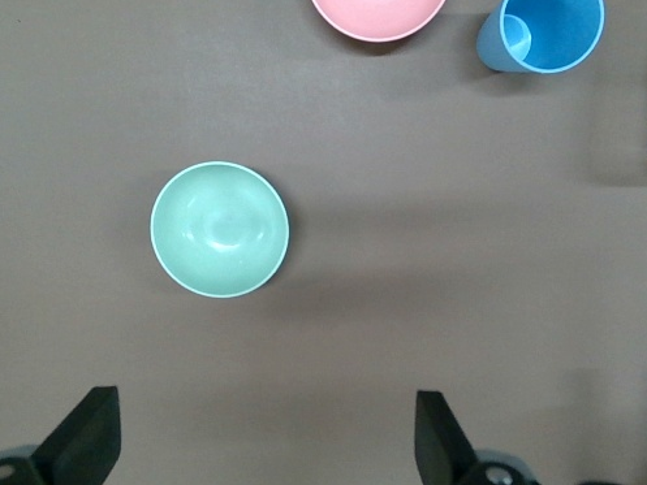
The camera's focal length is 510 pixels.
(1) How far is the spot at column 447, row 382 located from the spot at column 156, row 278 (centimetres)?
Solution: A string stretched from the spot at column 447, row 382 to the spot at column 156, row 278 would measure 34.3 cm.
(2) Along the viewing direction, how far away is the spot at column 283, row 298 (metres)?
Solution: From where the picture was taken, the spot at column 283, row 298 is about 0.555 m away.
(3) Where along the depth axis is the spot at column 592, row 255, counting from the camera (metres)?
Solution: The range from the camera to the spot at column 592, row 255 is 0.547 m.
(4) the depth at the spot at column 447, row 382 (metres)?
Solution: Measured from the camera, the spot at column 447, row 382 is 0.577 m away.
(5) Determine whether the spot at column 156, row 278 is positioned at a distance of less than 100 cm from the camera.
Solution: yes
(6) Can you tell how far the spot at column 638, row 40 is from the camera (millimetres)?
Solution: The estimated depth of the spot at column 638, row 40 from the camera is 501 mm.
